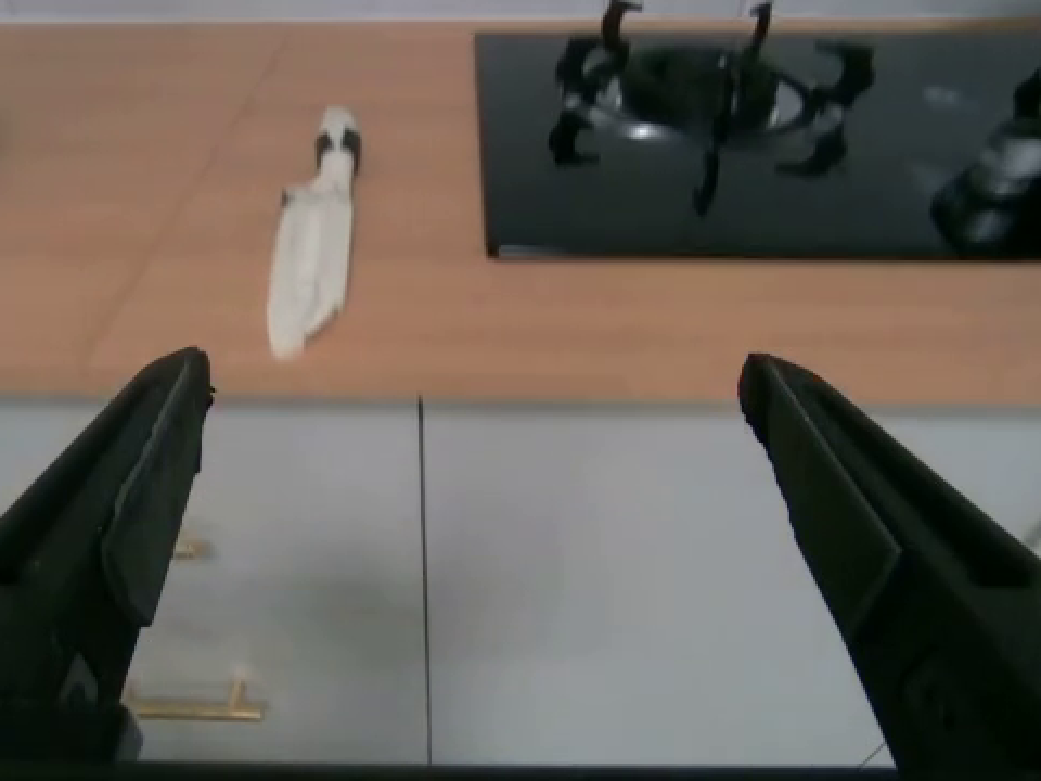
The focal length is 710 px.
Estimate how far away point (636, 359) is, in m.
0.35
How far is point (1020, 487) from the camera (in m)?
0.39
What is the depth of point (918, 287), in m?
0.38
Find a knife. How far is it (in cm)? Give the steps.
Location: (315, 231)
Opposite edges: (277, 229), (353, 237)
Size in pixels = √((353 − 277)² + (237 − 229)²) = 76 px
True size ≈ 4.5 cm
Distance from the camera = focal length × true size / size in pixels = 710 × 4.5 / 76 = 42.0 cm
